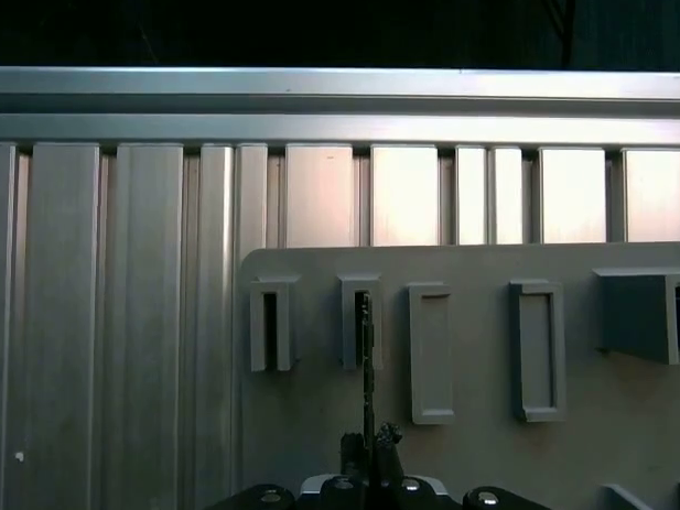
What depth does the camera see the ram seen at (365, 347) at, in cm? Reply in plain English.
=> The distance from the camera to the ram seen at (365, 347) is 15.8 cm.
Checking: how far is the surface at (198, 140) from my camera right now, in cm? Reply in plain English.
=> In camera coordinates, the surface at (198, 140) has a depth of 20.2 cm.
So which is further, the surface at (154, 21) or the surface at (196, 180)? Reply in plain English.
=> From the camera's viewpoint, the farther of the surface at (154, 21) and the surface at (196, 180) is the surface at (154, 21).
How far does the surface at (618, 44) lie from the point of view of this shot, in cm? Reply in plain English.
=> The distance between the lens and the surface at (618, 44) is 105.4 cm.
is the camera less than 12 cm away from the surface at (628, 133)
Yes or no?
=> No
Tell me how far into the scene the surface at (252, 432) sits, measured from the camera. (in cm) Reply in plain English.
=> The distance from the camera to the surface at (252, 432) is 19.0 cm.
